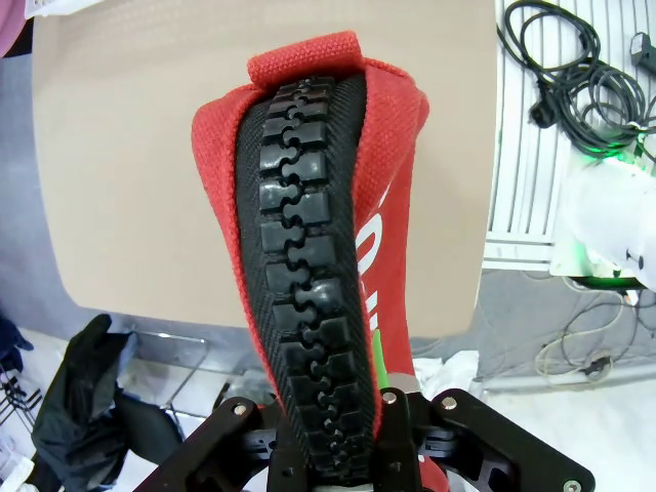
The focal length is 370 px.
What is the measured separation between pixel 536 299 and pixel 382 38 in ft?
4.337

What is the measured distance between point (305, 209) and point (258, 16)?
1.178ft

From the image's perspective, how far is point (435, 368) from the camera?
4.766 ft

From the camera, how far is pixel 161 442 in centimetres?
138.5

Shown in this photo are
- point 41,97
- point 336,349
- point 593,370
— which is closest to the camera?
point 336,349

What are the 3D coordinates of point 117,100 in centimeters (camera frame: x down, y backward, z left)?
(-18.1, -37.1, 25.5)

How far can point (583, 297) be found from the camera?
50.51 inches

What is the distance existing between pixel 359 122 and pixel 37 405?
3.503 meters

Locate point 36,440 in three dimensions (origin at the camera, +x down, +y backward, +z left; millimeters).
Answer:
(802, -1071, 1247)

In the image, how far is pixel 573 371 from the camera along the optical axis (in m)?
1.411

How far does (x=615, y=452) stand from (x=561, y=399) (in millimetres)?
390

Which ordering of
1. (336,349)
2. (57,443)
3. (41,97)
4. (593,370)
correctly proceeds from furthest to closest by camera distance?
(593,370)
(57,443)
(41,97)
(336,349)

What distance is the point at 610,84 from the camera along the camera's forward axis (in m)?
0.384

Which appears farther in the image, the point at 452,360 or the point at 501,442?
the point at 452,360

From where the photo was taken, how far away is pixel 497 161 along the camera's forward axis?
1.563 feet

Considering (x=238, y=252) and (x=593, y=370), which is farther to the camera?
(x=593, y=370)

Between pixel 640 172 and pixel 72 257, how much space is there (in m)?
0.803

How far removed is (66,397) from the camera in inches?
46.53

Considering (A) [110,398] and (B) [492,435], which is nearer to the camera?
(B) [492,435]

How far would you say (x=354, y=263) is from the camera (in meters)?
0.064

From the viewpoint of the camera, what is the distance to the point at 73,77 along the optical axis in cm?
36.3

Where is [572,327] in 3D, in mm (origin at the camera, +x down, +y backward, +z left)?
(324, -1336, -1042)

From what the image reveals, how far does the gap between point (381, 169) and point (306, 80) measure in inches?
1.04
